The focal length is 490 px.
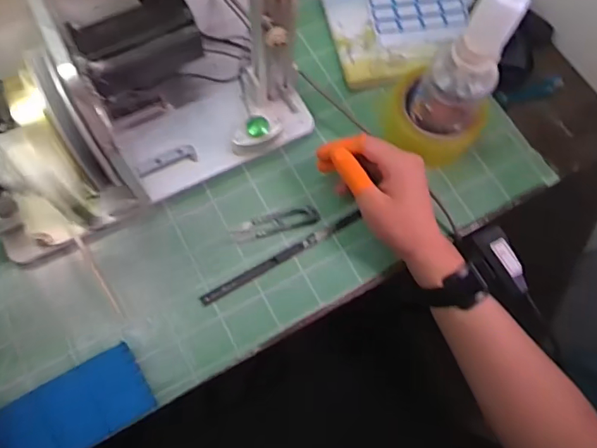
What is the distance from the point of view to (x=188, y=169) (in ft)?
1.698

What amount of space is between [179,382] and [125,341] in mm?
65

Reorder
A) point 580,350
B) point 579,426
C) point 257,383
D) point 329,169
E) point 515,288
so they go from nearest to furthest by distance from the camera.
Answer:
point 579,426 < point 515,288 < point 329,169 < point 257,383 < point 580,350

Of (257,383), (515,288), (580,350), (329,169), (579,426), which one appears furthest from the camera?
(580,350)

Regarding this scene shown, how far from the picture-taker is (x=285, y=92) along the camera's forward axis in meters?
0.540

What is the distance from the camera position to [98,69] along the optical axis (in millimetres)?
440

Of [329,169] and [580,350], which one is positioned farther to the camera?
[580,350]

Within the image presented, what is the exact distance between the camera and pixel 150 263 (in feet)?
1.641

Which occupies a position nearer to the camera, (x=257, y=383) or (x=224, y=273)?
(x=224, y=273)

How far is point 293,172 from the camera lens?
0.540 metres

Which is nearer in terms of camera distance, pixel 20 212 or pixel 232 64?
pixel 20 212

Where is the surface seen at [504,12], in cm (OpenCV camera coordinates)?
(15.9, -16.3, 38.5)

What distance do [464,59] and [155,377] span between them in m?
0.407

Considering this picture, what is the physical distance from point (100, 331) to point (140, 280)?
0.202 feet

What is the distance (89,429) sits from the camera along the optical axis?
0.442 meters

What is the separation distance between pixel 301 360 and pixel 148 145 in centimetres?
33.8

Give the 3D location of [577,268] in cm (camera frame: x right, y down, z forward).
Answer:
(40.2, 6.5, 72.6)

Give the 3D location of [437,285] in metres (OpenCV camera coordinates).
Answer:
(0.131, 0.058, 0.468)

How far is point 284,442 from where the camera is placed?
2.070ft

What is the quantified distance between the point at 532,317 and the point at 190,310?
1.080 feet

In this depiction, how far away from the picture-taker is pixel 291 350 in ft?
2.120

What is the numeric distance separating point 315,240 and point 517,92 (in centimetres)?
29.1

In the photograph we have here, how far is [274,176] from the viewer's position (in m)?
0.540
